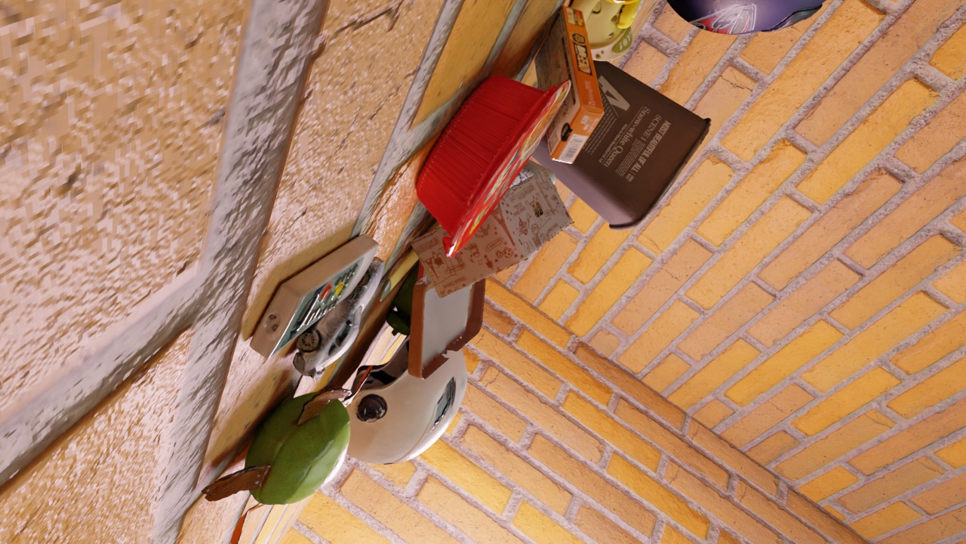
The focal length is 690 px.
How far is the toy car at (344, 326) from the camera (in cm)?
60.5
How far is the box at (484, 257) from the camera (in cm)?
86.4
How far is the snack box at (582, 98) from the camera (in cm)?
70.7
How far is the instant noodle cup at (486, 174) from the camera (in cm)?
63.7
